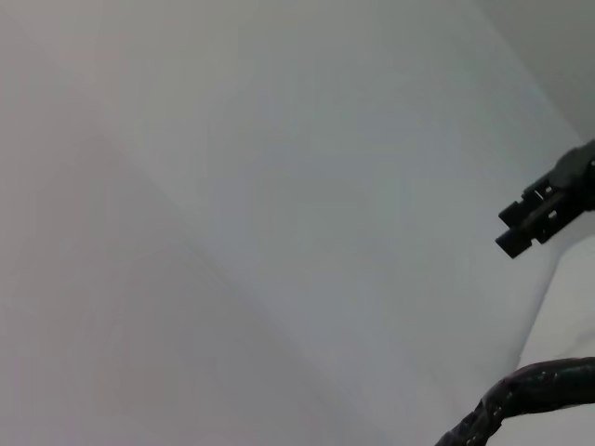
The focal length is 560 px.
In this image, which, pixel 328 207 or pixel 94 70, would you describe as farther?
pixel 328 207

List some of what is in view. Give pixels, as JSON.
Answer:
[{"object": "dark wrapped handle", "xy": [521, 391]}]

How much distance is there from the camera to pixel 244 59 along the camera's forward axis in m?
0.500

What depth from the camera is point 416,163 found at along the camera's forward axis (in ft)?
2.066

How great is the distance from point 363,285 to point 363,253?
3.3 centimetres

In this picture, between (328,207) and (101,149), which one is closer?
(101,149)

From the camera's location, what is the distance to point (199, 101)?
45.0 centimetres

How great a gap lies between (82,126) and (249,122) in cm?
14.6

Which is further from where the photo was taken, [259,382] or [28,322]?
[259,382]

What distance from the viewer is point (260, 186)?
46.3 centimetres

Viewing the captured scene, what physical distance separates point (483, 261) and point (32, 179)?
49.5cm

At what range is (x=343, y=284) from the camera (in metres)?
0.492

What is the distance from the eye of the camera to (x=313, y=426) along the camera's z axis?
1.371 feet

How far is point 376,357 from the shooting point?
1.604ft

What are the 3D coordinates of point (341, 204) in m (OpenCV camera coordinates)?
(0.047, -0.019, 0.526)

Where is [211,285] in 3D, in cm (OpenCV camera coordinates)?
(-5.6, 4.3, 39.9)

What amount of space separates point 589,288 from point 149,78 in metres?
0.545

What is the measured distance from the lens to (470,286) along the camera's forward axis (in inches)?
24.56
